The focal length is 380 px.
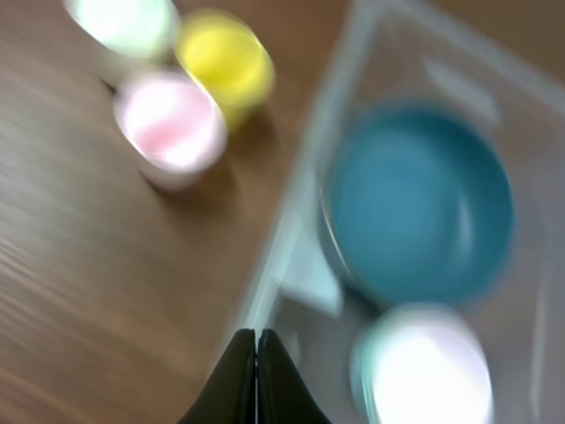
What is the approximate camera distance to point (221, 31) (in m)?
0.34

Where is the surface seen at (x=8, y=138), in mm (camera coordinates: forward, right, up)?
(323, -243, 65)

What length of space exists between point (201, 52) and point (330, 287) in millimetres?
258

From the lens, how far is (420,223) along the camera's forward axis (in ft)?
1.36

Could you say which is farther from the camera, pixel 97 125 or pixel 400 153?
pixel 400 153

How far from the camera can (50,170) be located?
1.077 feet

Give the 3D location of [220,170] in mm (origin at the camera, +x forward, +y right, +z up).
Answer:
(385, -63, 42)

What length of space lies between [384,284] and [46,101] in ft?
1.18

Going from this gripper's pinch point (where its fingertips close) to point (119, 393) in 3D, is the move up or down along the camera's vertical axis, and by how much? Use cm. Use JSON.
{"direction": "down", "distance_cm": 11.5}

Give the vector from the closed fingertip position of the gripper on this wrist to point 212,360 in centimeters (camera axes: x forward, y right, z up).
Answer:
(24.1, -5.6, -9.9)

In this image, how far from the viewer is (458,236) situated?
41.3 cm

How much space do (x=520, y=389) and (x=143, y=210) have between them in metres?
0.46

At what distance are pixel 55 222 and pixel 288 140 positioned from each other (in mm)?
243

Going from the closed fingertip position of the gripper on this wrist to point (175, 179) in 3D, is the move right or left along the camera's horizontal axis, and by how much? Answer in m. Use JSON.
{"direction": "left", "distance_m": 0.086}

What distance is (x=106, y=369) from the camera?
305 millimetres

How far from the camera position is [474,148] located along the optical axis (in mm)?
399

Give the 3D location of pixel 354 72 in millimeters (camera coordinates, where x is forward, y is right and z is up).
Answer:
(480, 89, 173)

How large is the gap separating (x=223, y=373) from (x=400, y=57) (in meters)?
0.53

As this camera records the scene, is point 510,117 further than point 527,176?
No

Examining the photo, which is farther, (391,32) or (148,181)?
(391,32)

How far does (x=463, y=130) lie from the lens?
0.39 metres

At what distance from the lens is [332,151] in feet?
1.43

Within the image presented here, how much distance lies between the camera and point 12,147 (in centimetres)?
32.2

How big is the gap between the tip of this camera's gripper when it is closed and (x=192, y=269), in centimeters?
26.7

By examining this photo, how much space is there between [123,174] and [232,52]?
0.15m

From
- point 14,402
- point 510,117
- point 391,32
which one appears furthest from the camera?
point 391,32

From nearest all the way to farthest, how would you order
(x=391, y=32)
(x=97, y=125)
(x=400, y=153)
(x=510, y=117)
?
(x=97, y=125), (x=400, y=153), (x=510, y=117), (x=391, y=32)
